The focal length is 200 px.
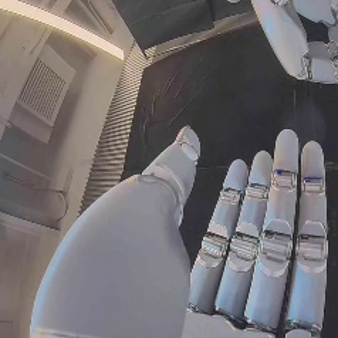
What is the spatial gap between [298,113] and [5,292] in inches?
97.16

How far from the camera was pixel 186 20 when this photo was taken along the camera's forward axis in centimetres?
119.1

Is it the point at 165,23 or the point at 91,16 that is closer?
the point at 165,23

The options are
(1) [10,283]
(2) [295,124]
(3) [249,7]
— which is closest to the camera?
(2) [295,124]

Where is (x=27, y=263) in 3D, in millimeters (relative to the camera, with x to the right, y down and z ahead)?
(-1442, 715, 1529)

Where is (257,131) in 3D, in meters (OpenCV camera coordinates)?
(0.383, -0.139, 0.782)

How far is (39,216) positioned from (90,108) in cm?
99.7

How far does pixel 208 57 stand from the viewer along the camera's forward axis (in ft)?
3.616

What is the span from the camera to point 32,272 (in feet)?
5.034

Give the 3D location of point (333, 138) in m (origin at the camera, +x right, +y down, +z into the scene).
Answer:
(0.622, -0.116, 0.574)

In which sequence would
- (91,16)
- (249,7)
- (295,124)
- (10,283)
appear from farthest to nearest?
(91,16) → (10,283) → (249,7) → (295,124)

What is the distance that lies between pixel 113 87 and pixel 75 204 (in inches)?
35.91

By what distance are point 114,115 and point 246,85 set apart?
1.057 metres

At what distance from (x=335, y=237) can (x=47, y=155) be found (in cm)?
216.2

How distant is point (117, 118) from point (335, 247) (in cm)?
151.0

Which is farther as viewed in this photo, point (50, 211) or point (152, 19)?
point (50, 211)

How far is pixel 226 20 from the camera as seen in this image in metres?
1.124

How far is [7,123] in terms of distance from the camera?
4.402 ft

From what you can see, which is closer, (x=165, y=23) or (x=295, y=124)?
(x=295, y=124)

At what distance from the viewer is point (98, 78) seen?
191.4cm

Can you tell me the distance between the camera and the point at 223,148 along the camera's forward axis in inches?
33.94

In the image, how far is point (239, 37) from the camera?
1010 millimetres

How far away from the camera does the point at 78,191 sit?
158.3cm
